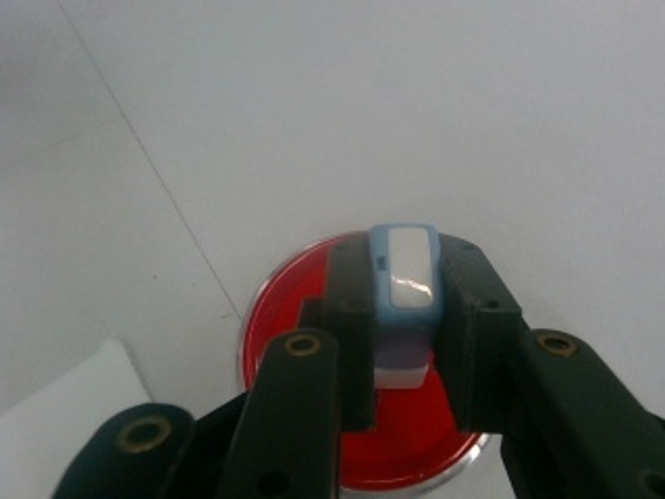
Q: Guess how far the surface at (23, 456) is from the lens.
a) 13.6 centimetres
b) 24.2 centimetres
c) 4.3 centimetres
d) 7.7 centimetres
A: a
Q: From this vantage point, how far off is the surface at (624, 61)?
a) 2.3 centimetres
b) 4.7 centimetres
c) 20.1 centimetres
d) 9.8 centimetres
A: c
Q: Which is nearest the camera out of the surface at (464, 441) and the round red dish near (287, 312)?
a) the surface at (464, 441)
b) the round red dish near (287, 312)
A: a
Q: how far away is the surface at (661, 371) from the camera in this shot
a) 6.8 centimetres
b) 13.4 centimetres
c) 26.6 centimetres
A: b
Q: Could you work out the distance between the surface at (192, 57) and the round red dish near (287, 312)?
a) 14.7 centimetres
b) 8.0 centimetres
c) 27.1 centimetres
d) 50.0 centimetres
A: a
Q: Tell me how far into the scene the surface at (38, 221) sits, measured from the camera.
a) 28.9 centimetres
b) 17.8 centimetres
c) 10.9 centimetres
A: b
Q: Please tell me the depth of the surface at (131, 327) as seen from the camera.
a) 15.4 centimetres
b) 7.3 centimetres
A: a
